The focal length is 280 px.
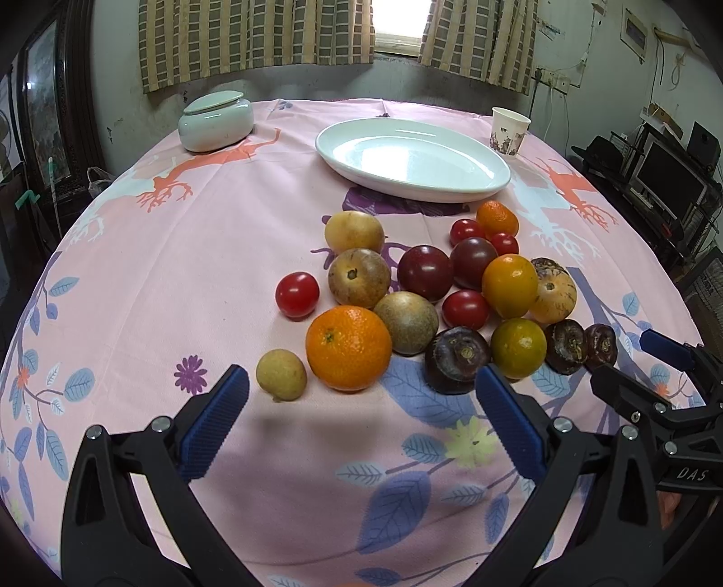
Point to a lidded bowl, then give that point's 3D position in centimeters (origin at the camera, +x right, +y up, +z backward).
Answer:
(215, 121), at (-22.6, 25.6, -33.2)

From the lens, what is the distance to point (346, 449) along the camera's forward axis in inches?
5.01

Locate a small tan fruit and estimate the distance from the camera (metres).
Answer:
[280,375], 0.133 metres

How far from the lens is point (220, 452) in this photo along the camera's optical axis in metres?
0.12

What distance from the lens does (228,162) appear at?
1.075ft

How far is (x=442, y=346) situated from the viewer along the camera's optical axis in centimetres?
15.2

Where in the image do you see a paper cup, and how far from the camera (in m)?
(509, 131), 0.363 m

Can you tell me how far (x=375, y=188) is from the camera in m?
0.26

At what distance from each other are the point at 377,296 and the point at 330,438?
9.0 centimetres

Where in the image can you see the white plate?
[470, 190]

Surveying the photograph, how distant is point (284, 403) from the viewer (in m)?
0.14

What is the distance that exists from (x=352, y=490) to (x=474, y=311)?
0.13 metres

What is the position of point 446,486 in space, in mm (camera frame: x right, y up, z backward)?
(44, -104, -112)

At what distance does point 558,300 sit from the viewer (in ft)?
0.52

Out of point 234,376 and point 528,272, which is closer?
point 234,376

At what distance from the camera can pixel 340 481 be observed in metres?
0.11

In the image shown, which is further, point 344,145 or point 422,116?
point 422,116

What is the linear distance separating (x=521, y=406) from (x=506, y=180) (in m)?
0.28

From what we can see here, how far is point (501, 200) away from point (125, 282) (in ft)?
1.38

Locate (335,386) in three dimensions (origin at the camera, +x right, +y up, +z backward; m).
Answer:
(-0.013, -0.052, -0.136)

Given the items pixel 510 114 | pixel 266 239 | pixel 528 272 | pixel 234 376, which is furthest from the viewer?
pixel 510 114
